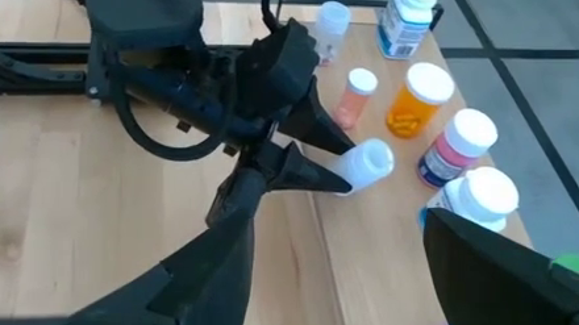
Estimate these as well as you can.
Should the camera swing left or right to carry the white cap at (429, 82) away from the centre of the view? left
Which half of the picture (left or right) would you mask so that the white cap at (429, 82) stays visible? left
